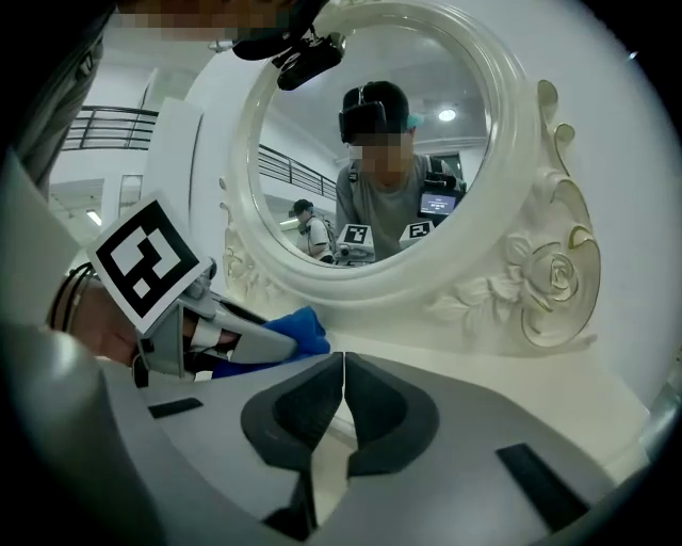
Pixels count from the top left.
Okay, the cloth at x=293, y=333 versus the spot at x=273, y=287: which one's closer to the camera?

the cloth at x=293, y=333

Is the spot at x=378, y=311 nearer to the camera than the spot at x=347, y=324, or the other way round?

the spot at x=378, y=311

Need depth of the spot at x=351, y=324 from the camera.

21.8 centimeters

In this image, is the spot at x=280, y=260 over 50 centimeters away from the camera? (Y/N)

N

Checking: how far is the spot at x=303, y=145 from my camera right now?

339.8 centimeters

